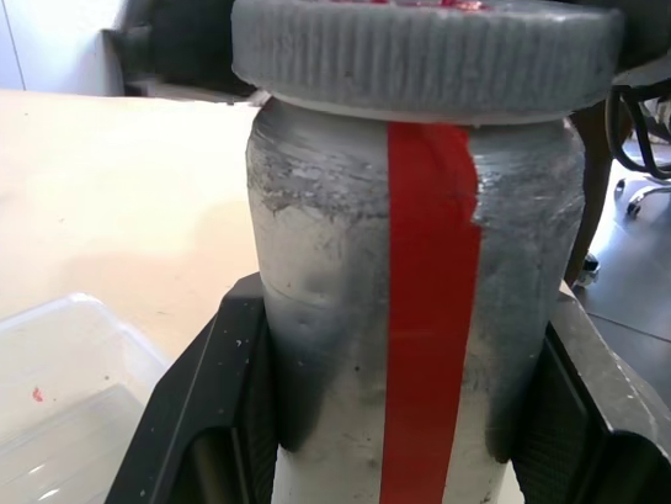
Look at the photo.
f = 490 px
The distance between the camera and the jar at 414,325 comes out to 0.06 m.
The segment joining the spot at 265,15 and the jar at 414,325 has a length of 0.04 m.
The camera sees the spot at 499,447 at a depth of 0.07 m.
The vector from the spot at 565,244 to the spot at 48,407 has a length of 0.20 m.
